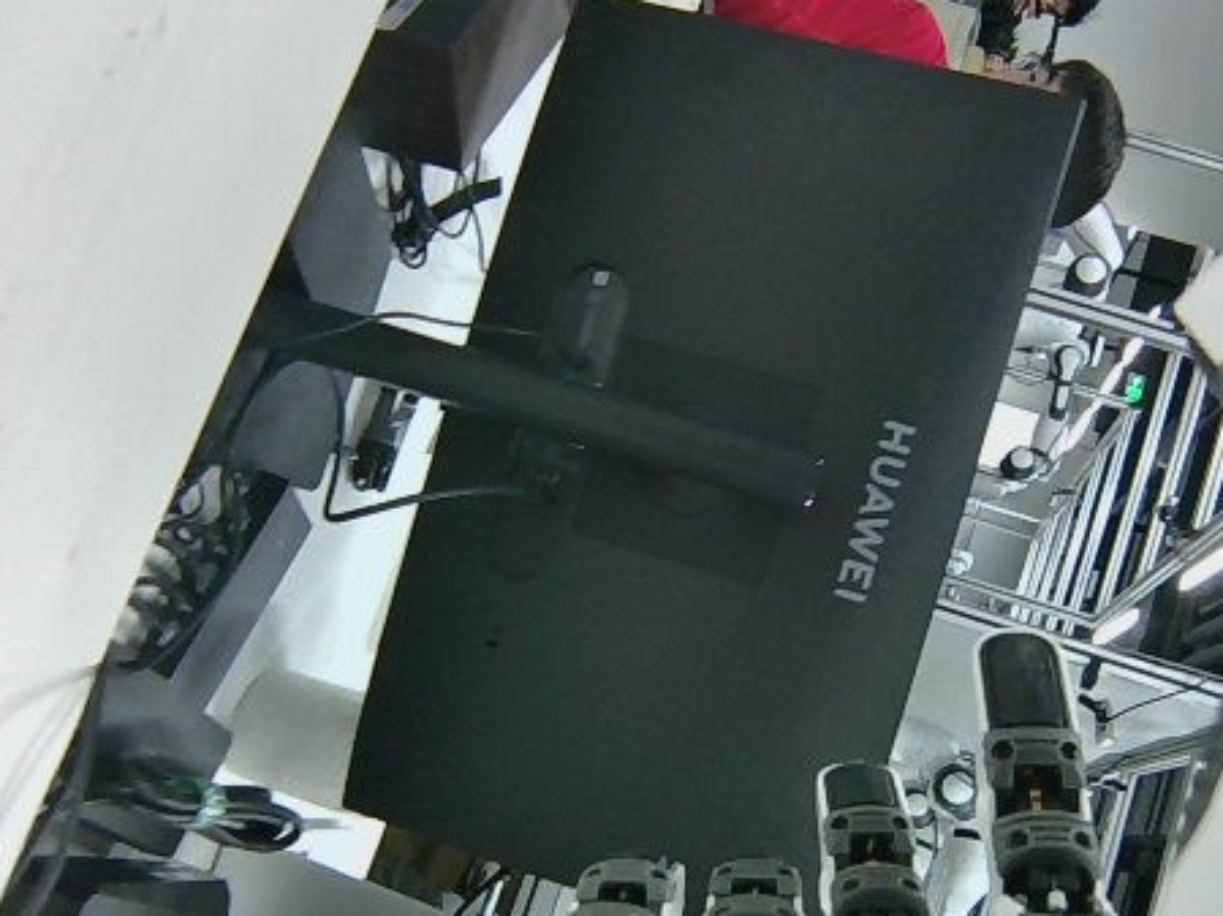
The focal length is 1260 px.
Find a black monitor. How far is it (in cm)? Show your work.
Position in the image: (629, 667)
Endpoints: (585, 863), (827, 48)
Apparent size = √((827 - 585)² + (863 - 48)²) = 850 px
True size ≈ 50.8 cm
Distance from the camera = focal length × true size / apparent size = 1260 × 50.8 / 850 = 75.3 cm
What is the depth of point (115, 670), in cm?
62.9
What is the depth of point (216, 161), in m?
0.512
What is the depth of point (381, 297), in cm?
84.9
